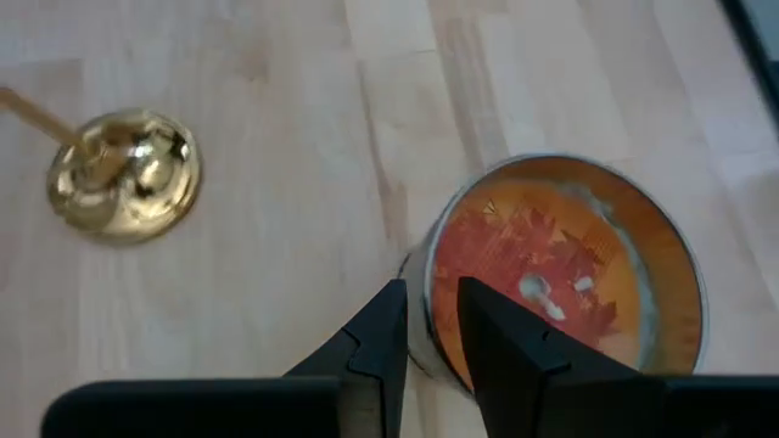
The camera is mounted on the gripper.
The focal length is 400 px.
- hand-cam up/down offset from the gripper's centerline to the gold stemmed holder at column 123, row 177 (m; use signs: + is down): -0.016
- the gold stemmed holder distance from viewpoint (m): 0.171
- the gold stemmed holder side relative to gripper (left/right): left
